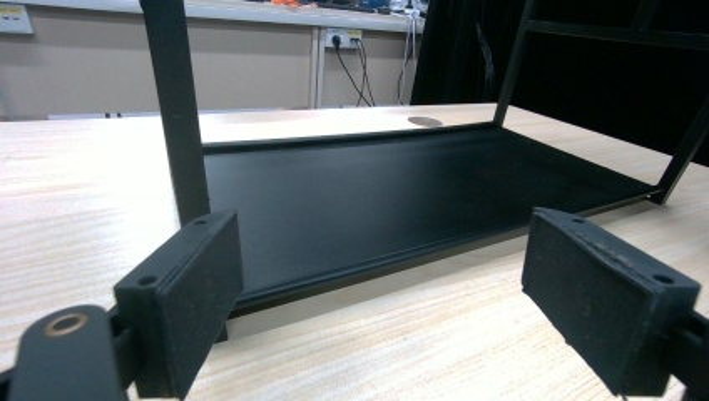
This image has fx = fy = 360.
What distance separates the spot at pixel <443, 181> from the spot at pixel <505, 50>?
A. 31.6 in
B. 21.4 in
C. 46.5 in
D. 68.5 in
C
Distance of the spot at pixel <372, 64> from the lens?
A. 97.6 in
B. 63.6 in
B
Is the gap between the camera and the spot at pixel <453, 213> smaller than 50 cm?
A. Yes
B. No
A
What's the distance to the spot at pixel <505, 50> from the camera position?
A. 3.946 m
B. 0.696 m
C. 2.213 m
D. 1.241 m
D
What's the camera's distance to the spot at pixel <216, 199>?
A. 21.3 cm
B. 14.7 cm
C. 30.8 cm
A
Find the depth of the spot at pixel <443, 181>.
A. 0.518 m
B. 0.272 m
B
